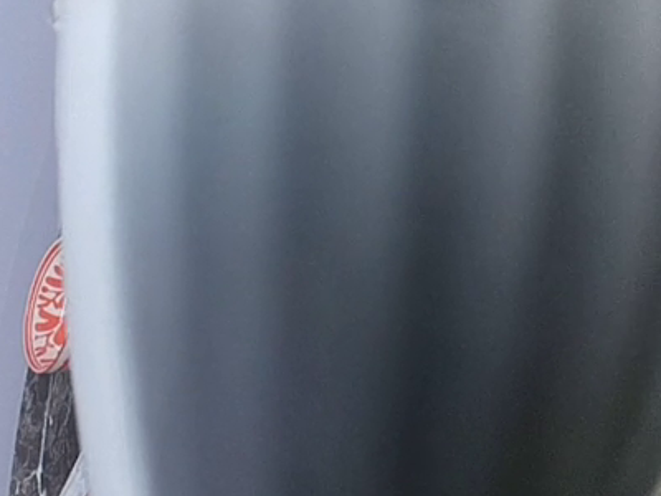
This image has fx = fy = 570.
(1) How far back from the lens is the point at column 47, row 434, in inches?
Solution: 19.3 in.
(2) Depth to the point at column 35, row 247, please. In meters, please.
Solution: 0.610 m.
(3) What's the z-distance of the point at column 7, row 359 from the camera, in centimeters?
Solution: 57.4 cm.
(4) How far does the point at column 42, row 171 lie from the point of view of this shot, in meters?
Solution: 0.621 m.
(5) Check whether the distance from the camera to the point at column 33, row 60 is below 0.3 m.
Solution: Nope.
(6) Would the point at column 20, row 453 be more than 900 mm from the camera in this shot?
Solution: Nope.
